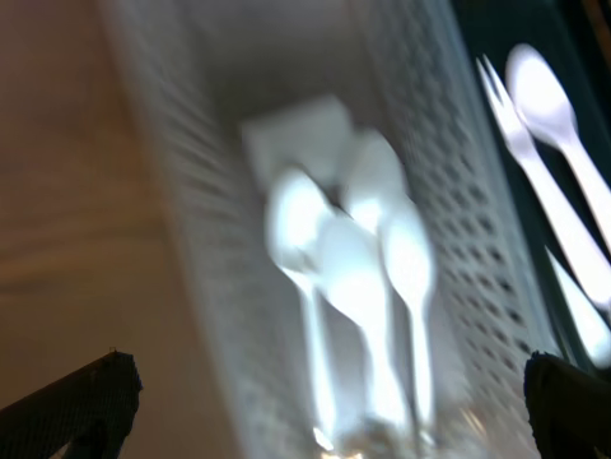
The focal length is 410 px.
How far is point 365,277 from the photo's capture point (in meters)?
0.246

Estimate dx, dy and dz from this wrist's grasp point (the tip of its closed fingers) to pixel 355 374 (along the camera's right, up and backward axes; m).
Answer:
(0.026, -0.052, -0.150)

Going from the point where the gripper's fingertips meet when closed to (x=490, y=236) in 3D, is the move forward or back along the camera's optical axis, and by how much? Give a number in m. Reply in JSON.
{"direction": "forward", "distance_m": 0.073}

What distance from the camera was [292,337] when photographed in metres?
0.245

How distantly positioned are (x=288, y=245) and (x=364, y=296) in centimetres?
5.5

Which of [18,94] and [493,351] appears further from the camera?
[18,94]

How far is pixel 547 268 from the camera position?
0.236m

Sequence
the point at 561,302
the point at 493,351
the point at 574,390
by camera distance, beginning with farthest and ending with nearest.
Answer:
the point at 561,302 → the point at 493,351 → the point at 574,390

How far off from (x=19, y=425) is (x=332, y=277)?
192 millimetres

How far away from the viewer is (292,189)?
0.810 ft

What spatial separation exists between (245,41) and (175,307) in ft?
0.538

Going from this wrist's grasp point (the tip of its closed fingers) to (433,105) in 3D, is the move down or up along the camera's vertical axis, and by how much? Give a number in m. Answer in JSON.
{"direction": "up", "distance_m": 0.094}

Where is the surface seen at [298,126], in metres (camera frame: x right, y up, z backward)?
(-0.004, 0.061, -0.248)

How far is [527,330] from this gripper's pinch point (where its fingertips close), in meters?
0.108

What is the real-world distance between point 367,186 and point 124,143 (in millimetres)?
146

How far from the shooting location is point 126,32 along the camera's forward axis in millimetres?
250

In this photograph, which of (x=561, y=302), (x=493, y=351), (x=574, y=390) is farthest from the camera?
(x=561, y=302)

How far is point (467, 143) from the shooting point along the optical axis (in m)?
0.167

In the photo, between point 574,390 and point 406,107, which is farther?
point 406,107

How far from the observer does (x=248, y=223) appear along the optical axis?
24.8cm

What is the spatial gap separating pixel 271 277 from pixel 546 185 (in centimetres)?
17.1

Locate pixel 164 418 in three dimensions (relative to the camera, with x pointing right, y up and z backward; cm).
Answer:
(-8.3, -11.2, -24.7)

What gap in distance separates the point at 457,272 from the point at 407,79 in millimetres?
110

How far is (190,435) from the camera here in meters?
0.247

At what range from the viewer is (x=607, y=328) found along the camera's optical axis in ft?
0.784

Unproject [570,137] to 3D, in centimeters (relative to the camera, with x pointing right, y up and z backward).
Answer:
(15.8, 5.5, -23.7)

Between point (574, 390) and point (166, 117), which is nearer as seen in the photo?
point (574, 390)
